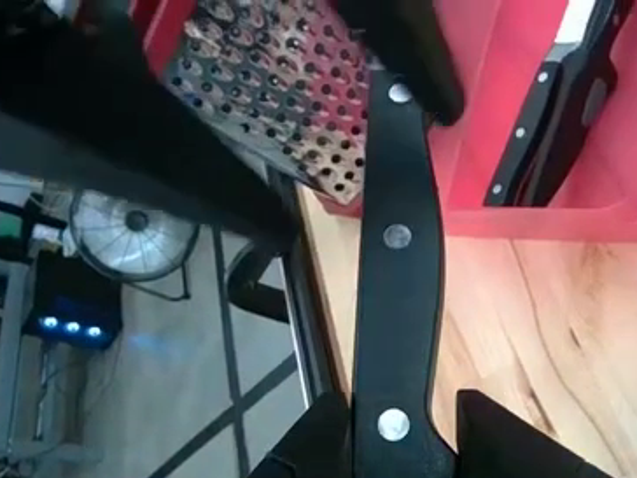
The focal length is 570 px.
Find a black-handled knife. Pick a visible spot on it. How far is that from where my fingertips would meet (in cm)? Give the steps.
Where the fingertips would meet: pixel (422, 419), depth ≈ 11.0 cm
Black-handled knife: pixel (392, 263), depth ≈ 11.5 cm
Ahead = object depth − fingertip depth = 11.5 − 11.0 = 0.5 cm
Right of the fingertips ≈ -0.5 cm
Down from the fingertips ≈ -3.1 cm
Total distance = √(ahead² + right² + down²) = √(0.5² + (-0.5)² + (-3.1)²) = 3.2 cm
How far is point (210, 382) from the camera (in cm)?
245.1
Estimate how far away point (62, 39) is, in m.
0.124
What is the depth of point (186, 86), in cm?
35.9
